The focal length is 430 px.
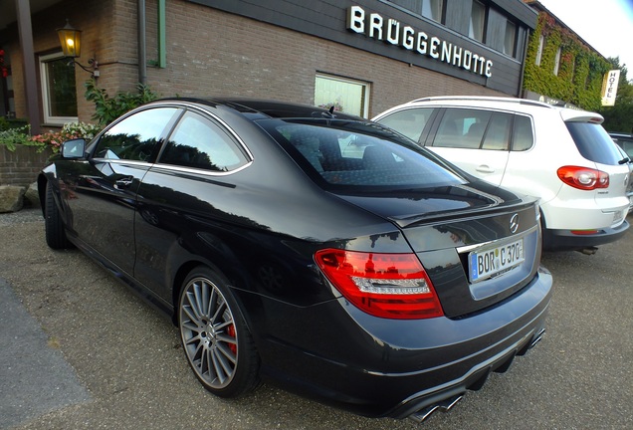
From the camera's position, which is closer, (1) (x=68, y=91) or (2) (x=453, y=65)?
(1) (x=68, y=91)

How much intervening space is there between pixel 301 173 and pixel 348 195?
25 centimetres

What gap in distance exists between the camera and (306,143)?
2.19 metres

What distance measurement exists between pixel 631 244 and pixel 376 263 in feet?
19.9

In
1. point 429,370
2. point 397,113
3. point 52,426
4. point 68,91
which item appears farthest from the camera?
point 68,91

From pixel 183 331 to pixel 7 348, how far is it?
1.08 metres

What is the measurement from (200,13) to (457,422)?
7.57m

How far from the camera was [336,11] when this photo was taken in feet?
31.7

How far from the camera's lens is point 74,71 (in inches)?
339

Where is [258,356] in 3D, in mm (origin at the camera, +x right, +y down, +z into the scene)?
(-260, 633, 1912)

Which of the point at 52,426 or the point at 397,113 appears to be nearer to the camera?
the point at 52,426

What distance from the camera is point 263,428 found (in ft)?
6.49

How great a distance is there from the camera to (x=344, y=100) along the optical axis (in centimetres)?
1088

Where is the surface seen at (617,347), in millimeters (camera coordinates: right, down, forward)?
(2070, 914, 2945)

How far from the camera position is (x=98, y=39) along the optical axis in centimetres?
718

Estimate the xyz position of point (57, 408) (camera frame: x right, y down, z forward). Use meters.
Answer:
(-1.22, 0.91, 2.02)

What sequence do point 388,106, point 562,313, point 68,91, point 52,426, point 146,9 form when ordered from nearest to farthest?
point 52,426 < point 562,313 < point 146,9 < point 68,91 < point 388,106

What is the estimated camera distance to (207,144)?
2.35 metres

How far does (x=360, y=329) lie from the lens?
5.05ft

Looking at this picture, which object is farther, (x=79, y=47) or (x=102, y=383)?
(x=79, y=47)

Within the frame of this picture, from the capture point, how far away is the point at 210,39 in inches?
303

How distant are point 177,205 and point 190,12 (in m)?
6.34

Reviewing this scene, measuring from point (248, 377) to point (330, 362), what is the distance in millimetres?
526
